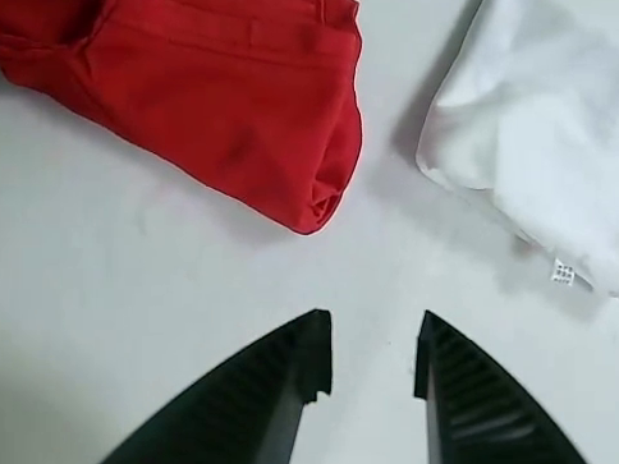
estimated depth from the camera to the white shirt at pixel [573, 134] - 12 inches
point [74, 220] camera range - 11 inches
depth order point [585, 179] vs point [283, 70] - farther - point [585, 179]
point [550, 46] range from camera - 13 inches
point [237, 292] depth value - 11 inches
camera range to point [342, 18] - 11 inches
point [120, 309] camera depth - 11 inches
